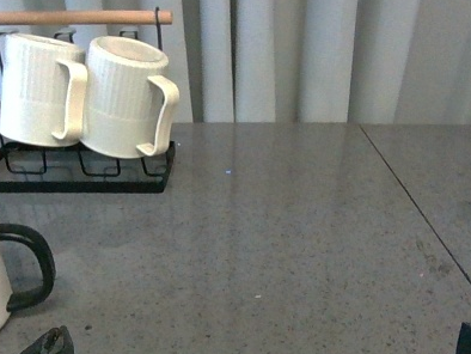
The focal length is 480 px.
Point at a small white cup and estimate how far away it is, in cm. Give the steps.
Pixel: (46, 73)
Opposite edges: (38, 144), (47, 38)
Size in pixels = √((47 − 38)² + (144 − 38)²) = 106 px
Real size ≈ 10.0 cm
Distance = focal length × real size ÷ size in pixels = 480 × 10.0 ÷ 106 = 45.3 cm
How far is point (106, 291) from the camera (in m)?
0.368
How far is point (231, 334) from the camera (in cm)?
32.7
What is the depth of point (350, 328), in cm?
33.1
